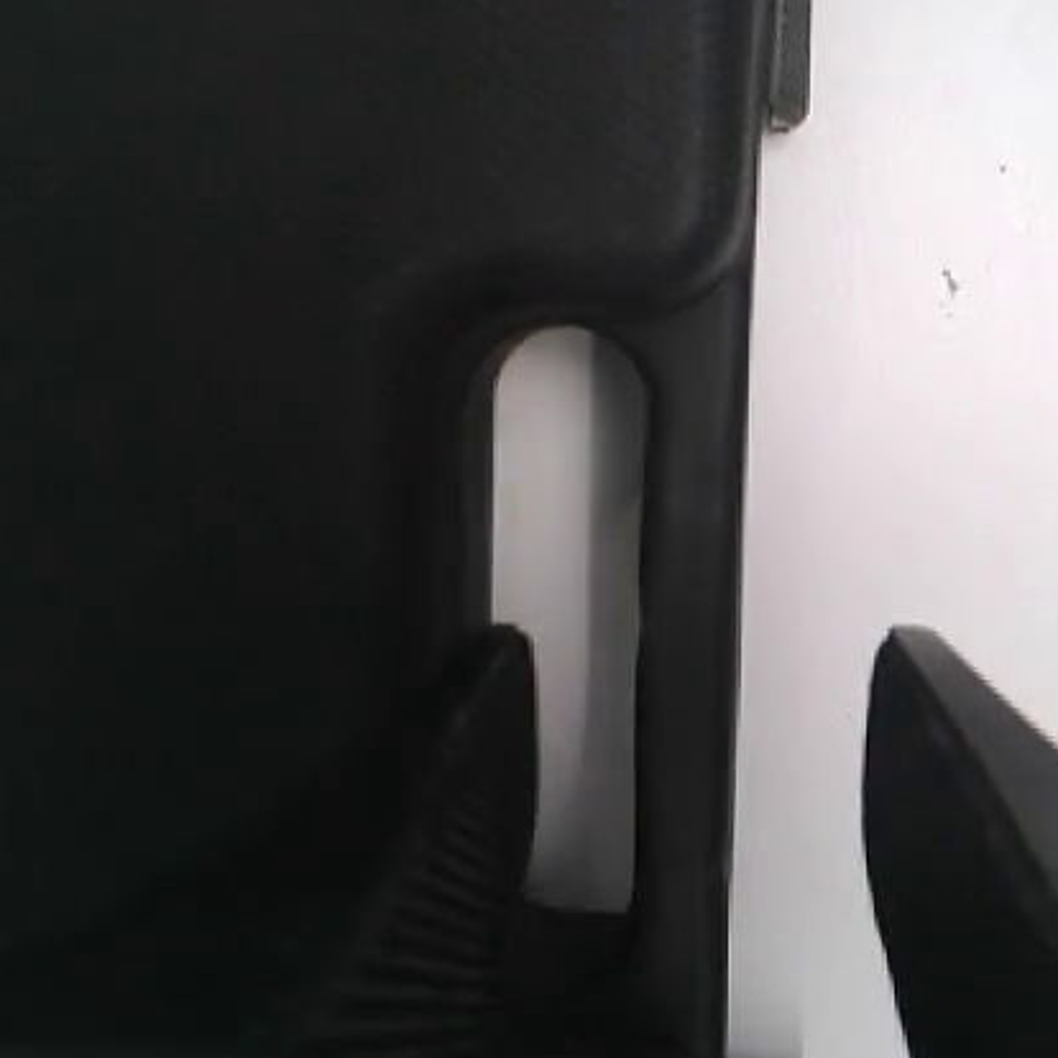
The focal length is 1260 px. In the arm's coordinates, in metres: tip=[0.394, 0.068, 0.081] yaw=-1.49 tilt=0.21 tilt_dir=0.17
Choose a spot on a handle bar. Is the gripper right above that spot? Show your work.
Handle bar: at (693, 458)
Where the gripper would land: (697, 609)
Offset right in the image: about -0.001 m
Offset up in the image: about 0.021 m
Image right, in the arm's axes = (cos(yaw), sin(yaw)) = (cos(-1.49), sin(-1.49)) = (0.081, -0.997)
Image up, in the arm's axes = (-sin(yaw), cos(yaw)) = (0.997, 0.081)
Move = offset right * image right + offset up * image up = -0.001 * (0.081, -0.997) + 0.021 * (0.997, 0.081) = (0.021, 0.003) m
New position = tip + move = (0.394, 0.068) + (0.021, 0.003) = (0.415, 0.071) m
Length of the move = sqrt(0.021^2 + 0.003^2) = 0.021 m
Lined up (within 0.02 m)? 0.021 >= 0.02, so no
